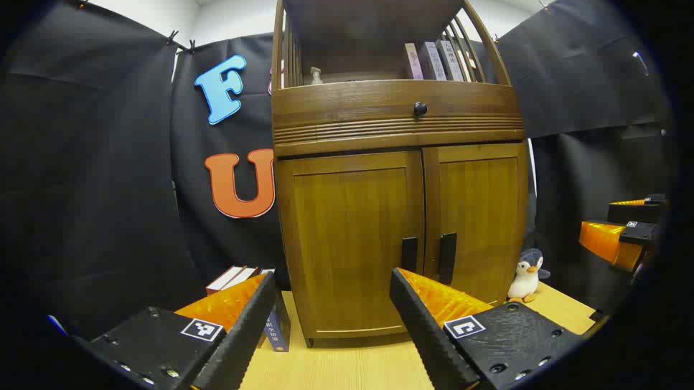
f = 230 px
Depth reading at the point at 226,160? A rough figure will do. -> Around 835 millimeters
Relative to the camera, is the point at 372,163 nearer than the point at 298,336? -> Yes
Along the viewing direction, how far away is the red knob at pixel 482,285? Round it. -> No red knob in this image
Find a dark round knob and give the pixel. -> 420,108
